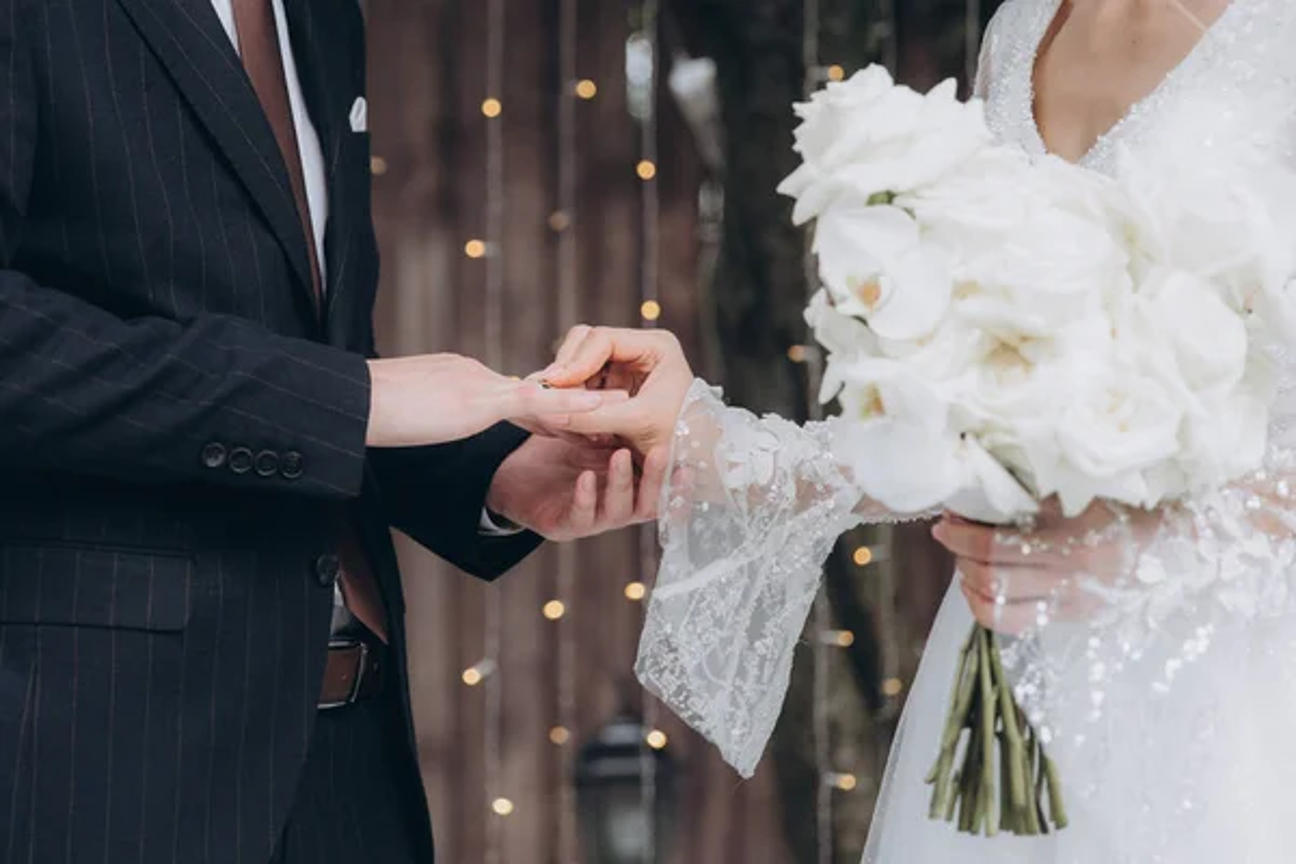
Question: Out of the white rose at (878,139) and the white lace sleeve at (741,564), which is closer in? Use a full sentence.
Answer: Of the two, the white rose at (878,139) and the white lace sleeve at (741,564), the one nearest the camera is the white rose.

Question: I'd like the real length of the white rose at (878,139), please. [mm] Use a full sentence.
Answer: The real-world length of the white rose at (878,139) comes to approximately 125 millimetres.

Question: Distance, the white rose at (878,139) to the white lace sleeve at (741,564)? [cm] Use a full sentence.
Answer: The direct distance between the white rose at (878,139) and the white lace sleeve at (741,564) works out to 43.8 centimetres.

